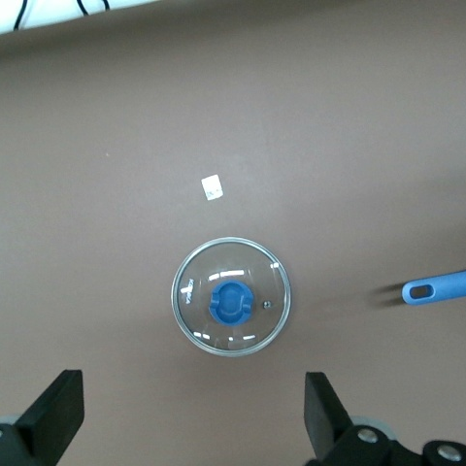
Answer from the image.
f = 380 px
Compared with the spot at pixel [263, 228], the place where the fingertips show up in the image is lower.
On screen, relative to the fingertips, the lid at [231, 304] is higher.
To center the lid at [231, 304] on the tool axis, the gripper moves 2.6 centimetres to the right and 6.2 centimetres down.
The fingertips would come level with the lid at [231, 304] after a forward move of 35.3 centimetres.
